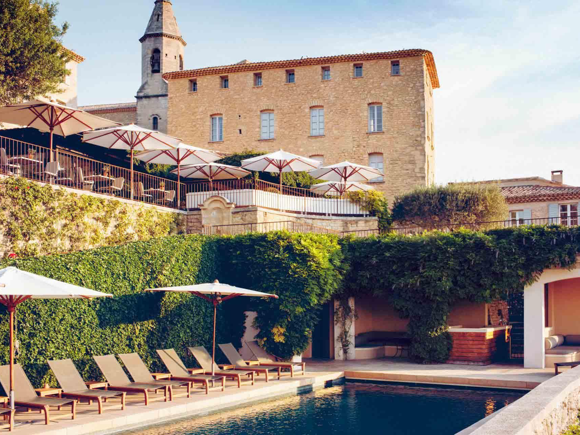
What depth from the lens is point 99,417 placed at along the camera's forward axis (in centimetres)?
1035

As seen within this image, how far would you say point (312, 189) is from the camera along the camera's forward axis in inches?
1072

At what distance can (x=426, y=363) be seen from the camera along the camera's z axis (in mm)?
18279

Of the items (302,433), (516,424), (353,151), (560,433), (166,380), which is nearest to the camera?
(516,424)

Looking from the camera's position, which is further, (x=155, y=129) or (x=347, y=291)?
(x=155, y=129)

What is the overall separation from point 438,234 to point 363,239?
2076 mm

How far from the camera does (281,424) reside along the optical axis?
11132mm

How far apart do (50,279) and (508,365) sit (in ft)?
40.6

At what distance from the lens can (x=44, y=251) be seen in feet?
51.0

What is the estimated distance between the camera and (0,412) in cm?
920

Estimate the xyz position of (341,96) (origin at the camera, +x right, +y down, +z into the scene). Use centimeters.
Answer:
(253, -591, 3308)

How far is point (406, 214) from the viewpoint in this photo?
91.7ft

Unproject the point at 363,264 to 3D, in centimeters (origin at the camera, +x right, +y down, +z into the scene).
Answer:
(205, 132, 1895)

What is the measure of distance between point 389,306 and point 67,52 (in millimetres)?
12733

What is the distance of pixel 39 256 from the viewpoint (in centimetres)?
1274

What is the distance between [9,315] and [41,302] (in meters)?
0.73

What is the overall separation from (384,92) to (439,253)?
16.1 meters

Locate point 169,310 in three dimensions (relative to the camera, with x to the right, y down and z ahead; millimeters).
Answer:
(-2780, 2134, 15651)

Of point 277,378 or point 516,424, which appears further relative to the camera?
point 277,378

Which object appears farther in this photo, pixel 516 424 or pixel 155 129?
pixel 155 129

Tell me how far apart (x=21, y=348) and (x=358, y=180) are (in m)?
20.2

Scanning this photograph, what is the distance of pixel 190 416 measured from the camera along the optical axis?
11597 mm

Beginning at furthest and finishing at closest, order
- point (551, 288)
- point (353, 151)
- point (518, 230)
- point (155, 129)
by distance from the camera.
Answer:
1. point (155, 129)
2. point (353, 151)
3. point (551, 288)
4. point (518, 230)
